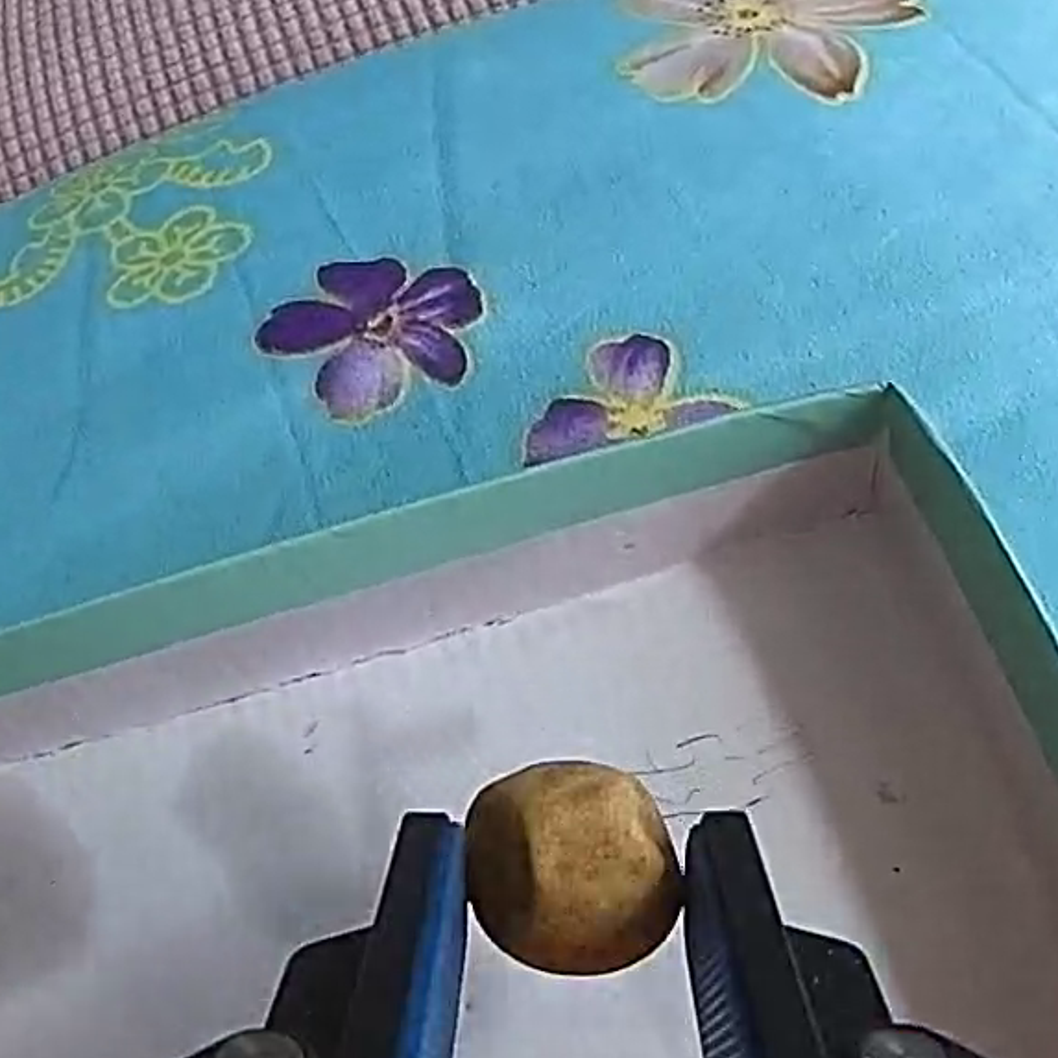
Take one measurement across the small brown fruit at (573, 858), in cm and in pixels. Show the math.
Actual span ≈ 2.3 cm
Endpoints: (573, 761), (573, 975)
Span in the image = 975 − 761 = 214 px
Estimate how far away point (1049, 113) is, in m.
0.239
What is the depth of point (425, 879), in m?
0.102
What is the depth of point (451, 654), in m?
0.185
